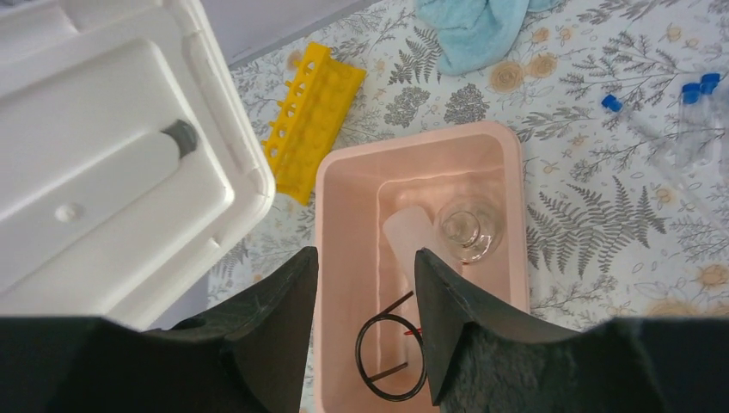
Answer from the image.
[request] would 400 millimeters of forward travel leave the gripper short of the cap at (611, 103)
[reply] No
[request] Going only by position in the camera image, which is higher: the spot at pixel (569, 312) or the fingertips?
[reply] The fingertips
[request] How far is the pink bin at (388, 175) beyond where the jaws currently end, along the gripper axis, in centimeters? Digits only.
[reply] 24.1
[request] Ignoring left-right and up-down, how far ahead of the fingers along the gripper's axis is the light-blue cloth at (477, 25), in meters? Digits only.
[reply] 0.392
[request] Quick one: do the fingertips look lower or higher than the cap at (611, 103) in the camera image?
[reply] Lower
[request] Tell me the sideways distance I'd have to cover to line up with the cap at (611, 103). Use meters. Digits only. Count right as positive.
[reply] 0.254
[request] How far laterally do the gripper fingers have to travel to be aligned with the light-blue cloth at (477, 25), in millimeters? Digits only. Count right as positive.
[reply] 137
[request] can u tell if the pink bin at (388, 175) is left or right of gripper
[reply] right
